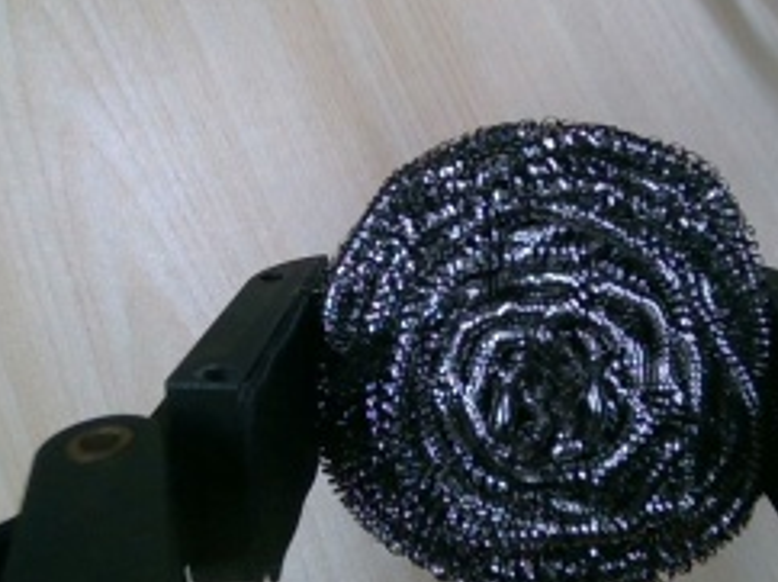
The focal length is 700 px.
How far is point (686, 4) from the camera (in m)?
0.165
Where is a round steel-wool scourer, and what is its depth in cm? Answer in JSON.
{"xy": [544, 406], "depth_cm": 6.4}
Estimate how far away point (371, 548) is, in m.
0.157
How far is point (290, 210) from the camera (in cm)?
16.5
